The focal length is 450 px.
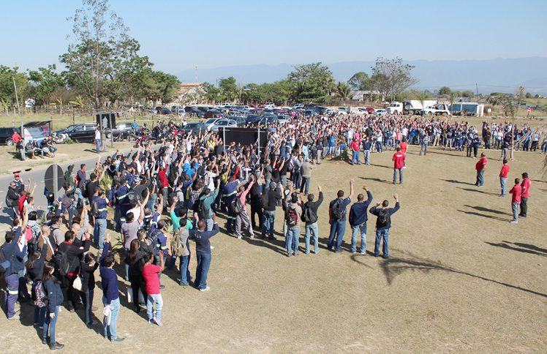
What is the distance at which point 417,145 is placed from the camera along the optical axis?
105 ft

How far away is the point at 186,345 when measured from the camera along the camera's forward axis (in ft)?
23.2

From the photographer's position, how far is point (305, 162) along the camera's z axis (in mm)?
16796

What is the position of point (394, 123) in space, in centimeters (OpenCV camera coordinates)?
(920, -409, 3440)

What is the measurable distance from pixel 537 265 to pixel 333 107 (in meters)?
58.3

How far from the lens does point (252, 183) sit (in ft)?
39.1

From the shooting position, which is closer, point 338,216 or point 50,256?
point 50,256

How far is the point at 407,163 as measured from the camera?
78.7ft

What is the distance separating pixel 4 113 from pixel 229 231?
165ft

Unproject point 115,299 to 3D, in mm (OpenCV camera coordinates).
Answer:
(-2385, 1845, 6818)

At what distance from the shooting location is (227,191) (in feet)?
40.1

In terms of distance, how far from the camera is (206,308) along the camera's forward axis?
8.28 m

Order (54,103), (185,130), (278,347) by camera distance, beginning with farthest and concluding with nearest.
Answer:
(54,103), (185,130), (278,347)

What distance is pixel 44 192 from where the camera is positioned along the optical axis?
42.3 ft

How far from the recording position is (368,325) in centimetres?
779

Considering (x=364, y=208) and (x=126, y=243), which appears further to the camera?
(x=364, y=208)

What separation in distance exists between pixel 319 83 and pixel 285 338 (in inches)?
2884

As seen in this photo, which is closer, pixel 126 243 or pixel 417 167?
pixel 126 243

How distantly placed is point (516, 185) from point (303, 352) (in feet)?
32.2

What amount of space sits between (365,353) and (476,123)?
50666 mm

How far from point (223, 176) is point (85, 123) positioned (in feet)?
68.3

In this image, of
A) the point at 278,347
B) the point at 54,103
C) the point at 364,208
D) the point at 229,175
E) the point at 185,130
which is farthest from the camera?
the point at 54,103

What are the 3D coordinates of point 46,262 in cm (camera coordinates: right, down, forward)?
(-368, 138, 734)
